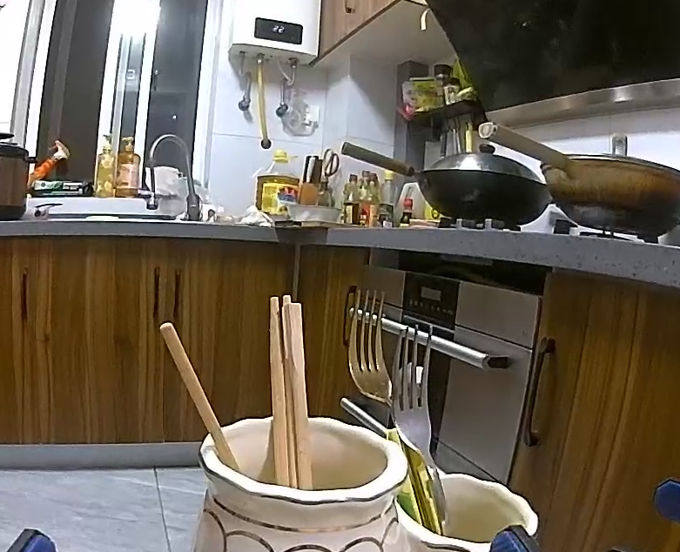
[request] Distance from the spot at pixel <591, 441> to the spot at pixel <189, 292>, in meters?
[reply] 1.266m
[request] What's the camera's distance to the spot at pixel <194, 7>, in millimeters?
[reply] 2196mm, roughly.
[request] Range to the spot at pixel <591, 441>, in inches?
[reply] Somewhere near 23.8in.
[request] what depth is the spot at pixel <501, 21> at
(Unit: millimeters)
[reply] Roughly 1345mm from the viewpoint.
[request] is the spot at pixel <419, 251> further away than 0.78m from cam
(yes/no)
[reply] Yes
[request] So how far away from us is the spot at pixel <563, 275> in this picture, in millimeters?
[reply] About 690mm.
